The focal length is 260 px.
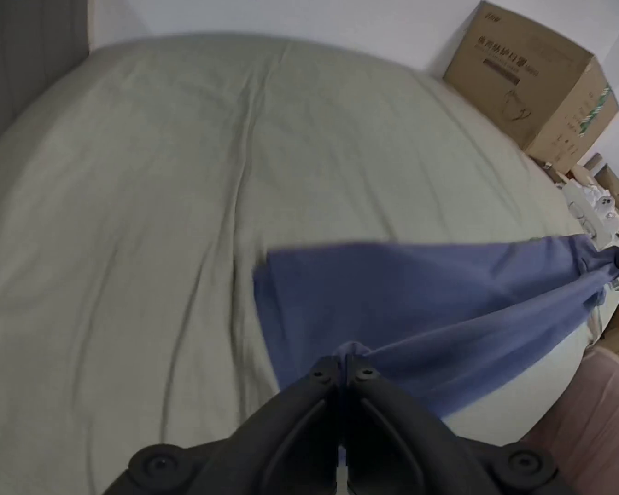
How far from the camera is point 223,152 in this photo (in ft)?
0.930

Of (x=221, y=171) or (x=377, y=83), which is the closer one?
(x=221, y=171)

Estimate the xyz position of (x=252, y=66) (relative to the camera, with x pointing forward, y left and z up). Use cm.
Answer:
(47.9, 13.5, 39.3)

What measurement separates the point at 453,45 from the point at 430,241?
1.230m

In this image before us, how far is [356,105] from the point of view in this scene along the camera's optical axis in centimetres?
44.8

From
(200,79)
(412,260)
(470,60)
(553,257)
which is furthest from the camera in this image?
(470,60)

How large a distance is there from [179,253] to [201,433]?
13.6 centimetres

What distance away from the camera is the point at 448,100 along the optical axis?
2.370 ft

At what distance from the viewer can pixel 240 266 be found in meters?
0.205

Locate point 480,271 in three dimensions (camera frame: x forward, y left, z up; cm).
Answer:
(25.9, -19.7, -2.7)

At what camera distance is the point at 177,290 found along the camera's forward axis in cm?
18.1

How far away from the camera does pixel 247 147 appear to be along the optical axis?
0.298 meters

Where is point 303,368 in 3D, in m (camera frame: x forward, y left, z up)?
(0.165, 0.006, -0.081)

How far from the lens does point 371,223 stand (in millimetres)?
265

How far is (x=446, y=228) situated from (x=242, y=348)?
263 millimetres

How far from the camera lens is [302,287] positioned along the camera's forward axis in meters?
0.200

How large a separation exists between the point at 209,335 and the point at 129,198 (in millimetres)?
163

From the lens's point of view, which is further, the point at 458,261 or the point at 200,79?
the point at 200,79

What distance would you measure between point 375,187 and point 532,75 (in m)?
0.946

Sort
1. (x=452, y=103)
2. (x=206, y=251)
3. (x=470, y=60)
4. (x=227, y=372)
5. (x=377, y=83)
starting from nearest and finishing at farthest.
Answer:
1. (x=227, y=372)
2. (x=206, y=251)
3. (x=377, y=83)
4. (x=452, y=103)
5. (x=470, y=60)

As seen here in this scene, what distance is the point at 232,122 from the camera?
0.326 m

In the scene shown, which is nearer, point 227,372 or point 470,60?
point 227,372

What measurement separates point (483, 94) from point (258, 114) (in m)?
1.019
